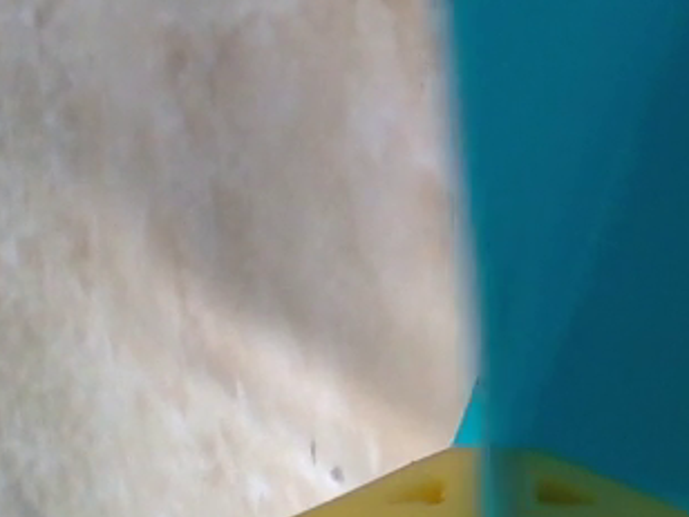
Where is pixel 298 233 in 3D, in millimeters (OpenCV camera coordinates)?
(-9, -6, 192)

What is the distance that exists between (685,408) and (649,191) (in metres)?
0.029

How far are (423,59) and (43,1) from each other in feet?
0.724

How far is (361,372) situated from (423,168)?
49 mm

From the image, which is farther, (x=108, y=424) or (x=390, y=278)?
(x=108, y=424)

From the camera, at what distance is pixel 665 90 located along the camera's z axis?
0.104 meters

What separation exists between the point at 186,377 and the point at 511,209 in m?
0.150

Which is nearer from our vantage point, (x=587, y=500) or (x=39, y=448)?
(x=587, y=500)

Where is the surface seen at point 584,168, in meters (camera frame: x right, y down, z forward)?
(0.033, -0.012, 0.118)

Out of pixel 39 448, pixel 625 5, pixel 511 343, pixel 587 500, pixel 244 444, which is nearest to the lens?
pixel 587 500

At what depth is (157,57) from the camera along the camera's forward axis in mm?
242

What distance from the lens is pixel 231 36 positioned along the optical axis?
203 mm

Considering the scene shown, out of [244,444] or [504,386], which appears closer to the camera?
[504,386]

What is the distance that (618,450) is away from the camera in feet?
0.403

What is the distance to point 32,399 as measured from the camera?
42.5 cm

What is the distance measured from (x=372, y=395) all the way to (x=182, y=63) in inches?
4.04

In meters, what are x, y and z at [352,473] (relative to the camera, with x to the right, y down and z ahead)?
(0.002, 0.044, 0.190)

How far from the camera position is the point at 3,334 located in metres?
0.454

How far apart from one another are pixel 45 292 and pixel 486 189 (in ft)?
0.919

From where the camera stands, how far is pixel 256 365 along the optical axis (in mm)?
220

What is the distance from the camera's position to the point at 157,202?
259 mm

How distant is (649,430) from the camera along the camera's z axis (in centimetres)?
11.7

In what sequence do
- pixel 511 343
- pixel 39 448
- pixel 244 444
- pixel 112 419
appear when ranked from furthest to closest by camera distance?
pixel 39 448
pixel 112 419
pixel 244 444
pixel 511 343
